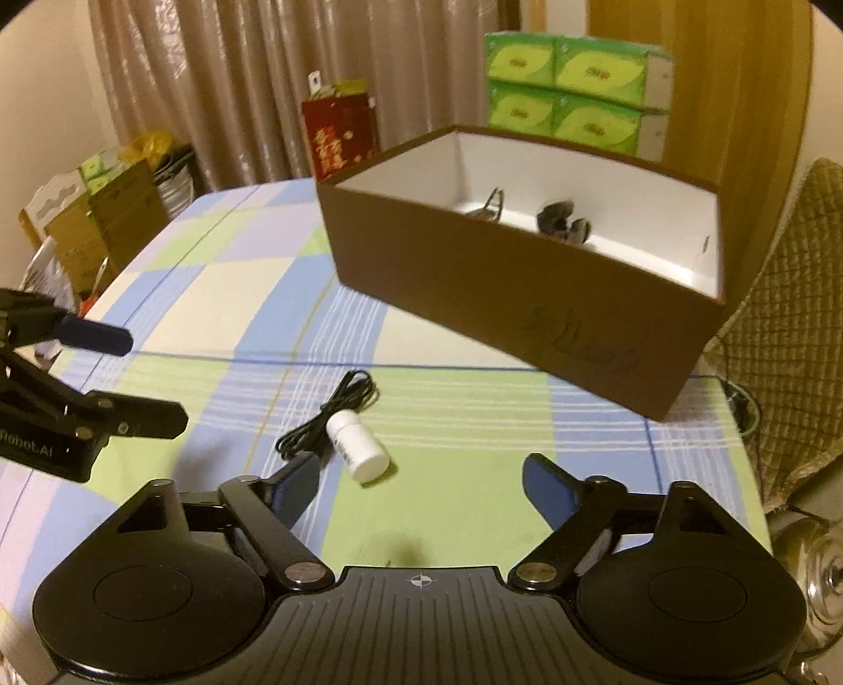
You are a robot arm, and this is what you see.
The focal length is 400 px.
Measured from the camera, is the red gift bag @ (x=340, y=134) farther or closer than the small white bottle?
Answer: Farther.
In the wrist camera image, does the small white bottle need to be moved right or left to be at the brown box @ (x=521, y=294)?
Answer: Right.
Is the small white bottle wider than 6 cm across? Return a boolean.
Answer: False
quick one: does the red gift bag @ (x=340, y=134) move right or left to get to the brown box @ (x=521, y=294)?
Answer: Right.
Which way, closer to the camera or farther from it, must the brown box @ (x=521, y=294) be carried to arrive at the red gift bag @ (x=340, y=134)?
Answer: Farther.
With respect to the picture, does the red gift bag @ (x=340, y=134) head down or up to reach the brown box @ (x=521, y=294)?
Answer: Down.
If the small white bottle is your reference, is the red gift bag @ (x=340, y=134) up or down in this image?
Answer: Up.
